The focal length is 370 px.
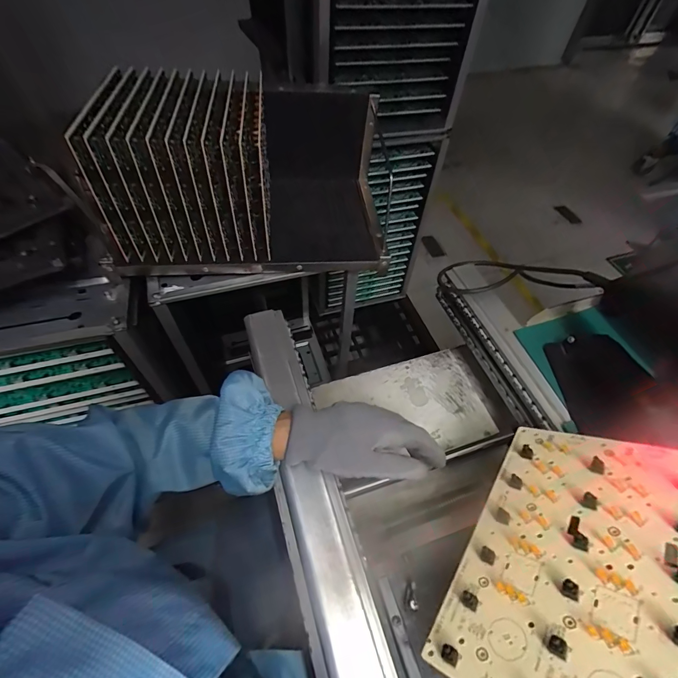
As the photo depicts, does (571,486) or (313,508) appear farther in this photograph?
(313,508)

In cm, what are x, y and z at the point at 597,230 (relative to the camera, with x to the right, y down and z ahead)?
(134.8, -56.6, 190.7)

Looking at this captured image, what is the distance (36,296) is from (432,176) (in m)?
0.853

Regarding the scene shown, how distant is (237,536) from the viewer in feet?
1.705

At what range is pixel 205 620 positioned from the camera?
0.811 feet

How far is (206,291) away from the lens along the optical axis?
1.695 ft

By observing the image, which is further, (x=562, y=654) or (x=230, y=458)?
(x=230, y=458)

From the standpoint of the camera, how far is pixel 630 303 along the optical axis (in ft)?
1.219

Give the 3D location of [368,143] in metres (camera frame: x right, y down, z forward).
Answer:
(0.051, -0.347, 0.646)

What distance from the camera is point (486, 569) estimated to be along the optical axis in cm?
26.5

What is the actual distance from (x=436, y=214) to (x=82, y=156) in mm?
1615

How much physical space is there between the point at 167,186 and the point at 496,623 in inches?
20.31

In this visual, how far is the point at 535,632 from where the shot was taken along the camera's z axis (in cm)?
22.4

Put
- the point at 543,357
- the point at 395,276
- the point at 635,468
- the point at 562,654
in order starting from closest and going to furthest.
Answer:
1. the point at 562,654
2. the point at 635,468
3. the point at 543,357
4. the point at 395,276

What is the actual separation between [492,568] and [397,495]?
0.186 metres

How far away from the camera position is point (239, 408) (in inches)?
12.74

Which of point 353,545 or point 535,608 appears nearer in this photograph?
point 535,608

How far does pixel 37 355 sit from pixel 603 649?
0.655 m

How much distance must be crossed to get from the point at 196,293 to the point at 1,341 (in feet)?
0.771

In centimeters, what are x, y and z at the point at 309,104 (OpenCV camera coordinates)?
(-4.5, -36.4, 56.6)

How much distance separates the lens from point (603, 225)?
6.248 ft

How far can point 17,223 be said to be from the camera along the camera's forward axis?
0.426m

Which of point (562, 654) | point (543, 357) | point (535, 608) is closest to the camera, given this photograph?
point (562, 654)
